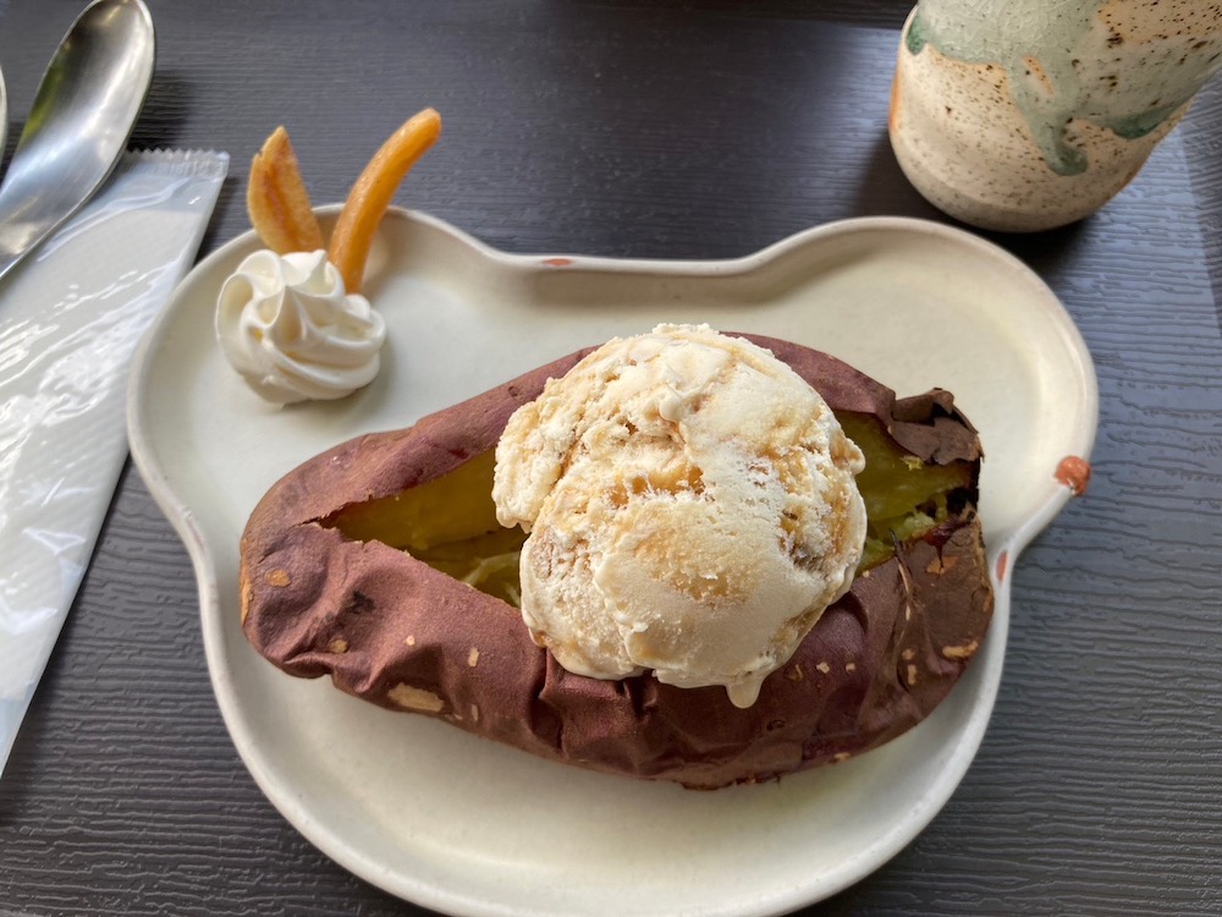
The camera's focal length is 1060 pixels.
Can u tell how long the roasted sweet potato is
Measure in cm. A rough figure will do. Tell me briefly.
Answer:
About 15 centimeters.
need width of the scoop of ice cream at column 680, row 509
Measure in cm. A rough figure will do. Tell me briefly.
Answer:
Close to 7 centimeters.
From this photo, how wide is the roasted sweet potato? Measure in cm. A rough figure will do. Tell me briefly.
Answer:
8 centimeters
Report the depth value at the roasted sweet potato. Measure in cm. A rough figure will do. Tell me briefly.
Answer:
Around 20 centimeters.
